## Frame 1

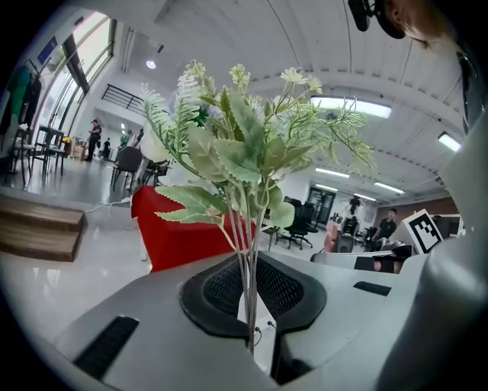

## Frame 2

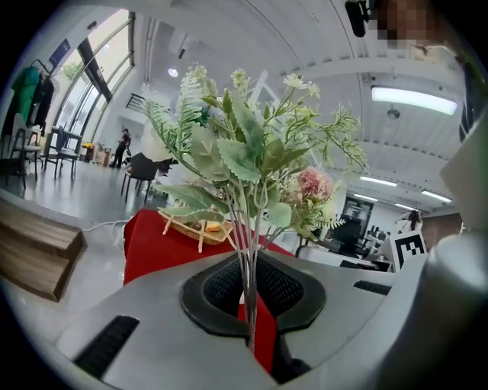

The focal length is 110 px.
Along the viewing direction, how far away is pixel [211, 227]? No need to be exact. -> 0.44m
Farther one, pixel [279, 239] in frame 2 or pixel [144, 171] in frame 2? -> pixel [279, 239] in frame 2
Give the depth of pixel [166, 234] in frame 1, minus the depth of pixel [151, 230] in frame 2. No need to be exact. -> 0.07m
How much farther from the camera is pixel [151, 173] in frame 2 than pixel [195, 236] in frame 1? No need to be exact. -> 0.97m
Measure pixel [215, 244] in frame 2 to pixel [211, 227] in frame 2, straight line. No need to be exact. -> 0.10m
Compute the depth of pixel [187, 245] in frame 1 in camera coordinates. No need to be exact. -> 0.41m
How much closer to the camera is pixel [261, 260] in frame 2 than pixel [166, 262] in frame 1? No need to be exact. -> 0.29m
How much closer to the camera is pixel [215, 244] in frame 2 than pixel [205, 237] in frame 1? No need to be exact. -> 0.13m
